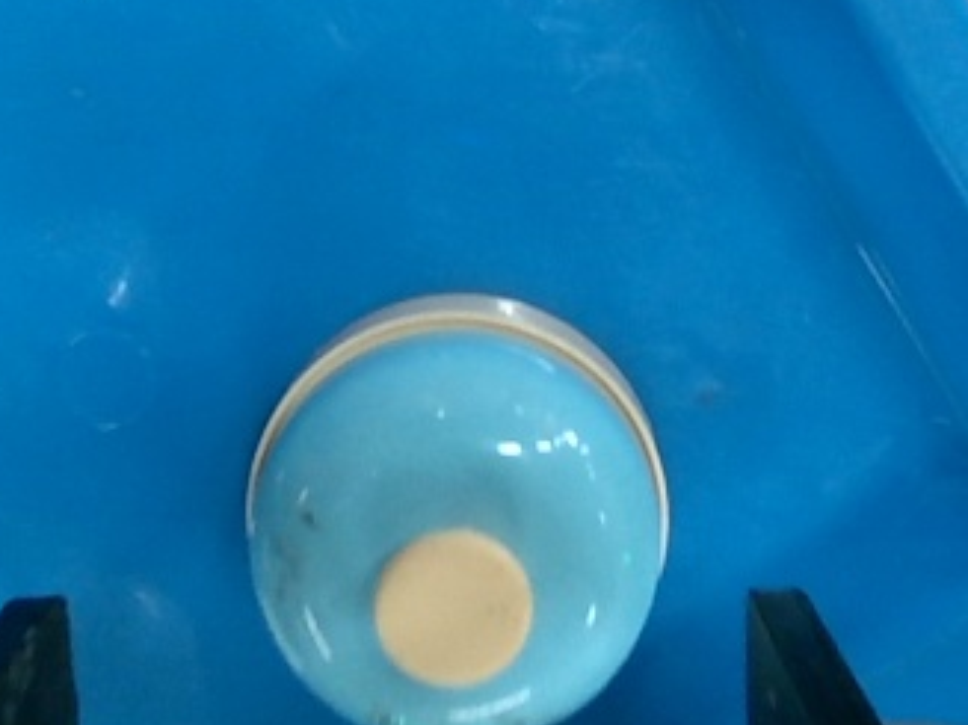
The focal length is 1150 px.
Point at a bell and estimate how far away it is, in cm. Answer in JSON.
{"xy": [457, 522], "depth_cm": 14.8}
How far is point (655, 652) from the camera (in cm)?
18.9
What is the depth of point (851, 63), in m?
0.16
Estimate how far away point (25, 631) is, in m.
0.14
